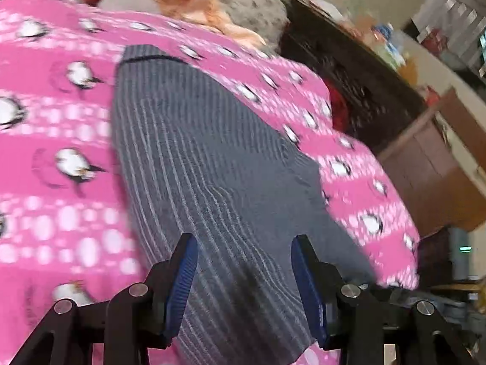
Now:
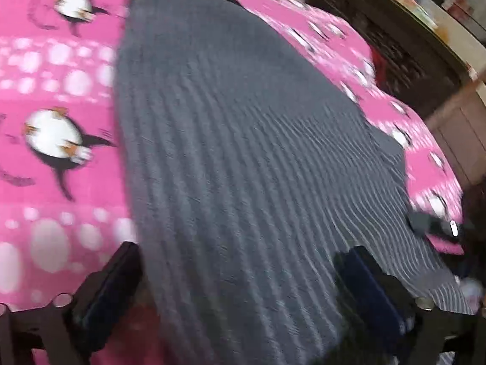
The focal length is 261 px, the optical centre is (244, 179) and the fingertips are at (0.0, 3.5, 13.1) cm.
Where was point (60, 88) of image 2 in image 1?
[74, 135]
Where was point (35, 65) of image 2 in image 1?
[58, 118]
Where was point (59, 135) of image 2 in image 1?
[76, 164]
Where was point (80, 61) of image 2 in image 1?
[86, 118]
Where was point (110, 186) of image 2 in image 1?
[105, 192]
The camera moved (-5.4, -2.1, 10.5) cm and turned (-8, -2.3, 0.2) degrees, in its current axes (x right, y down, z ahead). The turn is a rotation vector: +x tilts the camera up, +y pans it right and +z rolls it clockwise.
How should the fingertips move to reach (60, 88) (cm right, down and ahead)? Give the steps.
Match in image 1: (74, 135)
Lens distortion: too large to triangulate
Depth ≈ 12.9 cm
Right of the camera ≈ -11.7 cm
Down from the camera ≈ -5.8 cm
Offset = (right, down, depth) - fingertips = (-11.7, -5.8, 12.9) - (0.0, 3.5, 13.1) = (-11.7, -9.3, -0.2) cm
Would the fingertips close on that exact spot? no
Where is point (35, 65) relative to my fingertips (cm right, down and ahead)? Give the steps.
Match in image 1: (58, 118)
Lens distortion: too large to triangulate
Depth ≈ 12.2 cm
Right of the camera ≈ -14.1 cm
Down from the camera ≈ -7.7 cm
Offset = (right, down, depth) - fingertips = (-14.1, -7.7, 12.2) - (0.0, 3.5, 13.1) = (-14.1, -11.2, -0.9) cm
Would the fingertips close on that exact spot? no
